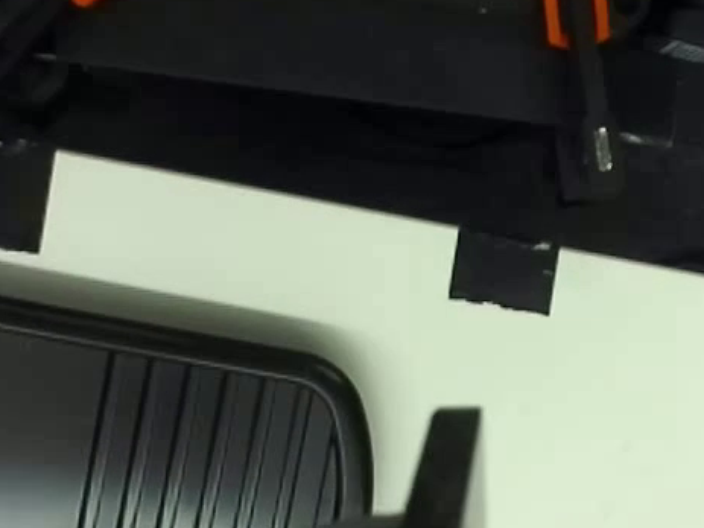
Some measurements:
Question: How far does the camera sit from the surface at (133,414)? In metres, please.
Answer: 0.554

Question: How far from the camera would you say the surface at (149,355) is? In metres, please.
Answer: 0.532

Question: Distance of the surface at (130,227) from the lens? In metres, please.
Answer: 0.554

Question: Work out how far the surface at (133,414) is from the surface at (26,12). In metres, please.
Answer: 0.186

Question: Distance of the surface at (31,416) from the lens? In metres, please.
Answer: 0.558

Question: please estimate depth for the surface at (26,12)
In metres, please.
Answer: 0.520

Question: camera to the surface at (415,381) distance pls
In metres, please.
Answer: 0.544

